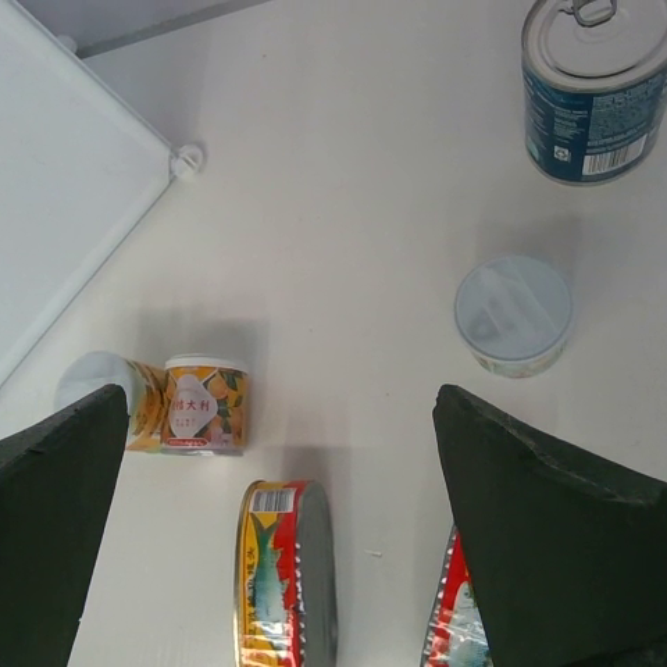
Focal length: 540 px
- the tall can @ [602, 59] sideways distance from gripper: 18 centimeters to the right
